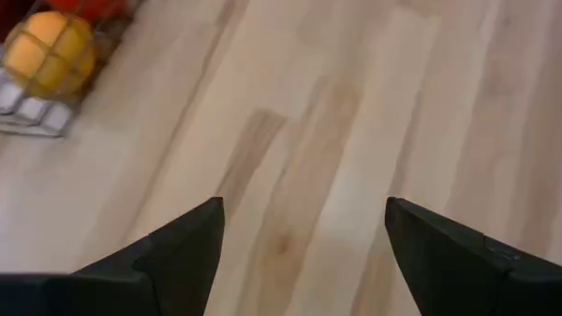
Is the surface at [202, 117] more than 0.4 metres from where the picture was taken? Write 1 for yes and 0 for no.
0

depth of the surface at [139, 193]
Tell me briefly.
Around 0.25 metres.

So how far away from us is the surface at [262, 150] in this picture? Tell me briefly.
Approximately 0.26 metres.

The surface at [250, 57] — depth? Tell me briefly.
0.28 metres or so.

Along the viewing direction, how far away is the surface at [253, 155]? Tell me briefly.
It's about 0.26 metres away.

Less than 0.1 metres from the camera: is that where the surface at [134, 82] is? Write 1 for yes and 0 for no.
0

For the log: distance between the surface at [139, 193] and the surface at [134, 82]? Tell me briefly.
I'd say 0.10 metres.

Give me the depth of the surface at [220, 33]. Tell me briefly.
I'd estimate 0.28 metres.

